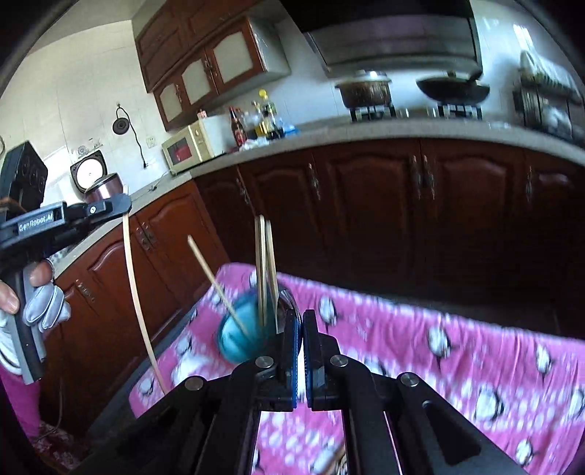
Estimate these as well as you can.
What's the depth of the pink penguin-print cloth near (421,329) in this frame (centimetres)?
approximately 28.0 cm
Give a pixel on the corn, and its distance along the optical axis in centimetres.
I can't tell, because I don't see any corn.
I'd like the distance from the camera to the surface at (301,275). Give it in centimetres.
approximately 128.4 cm
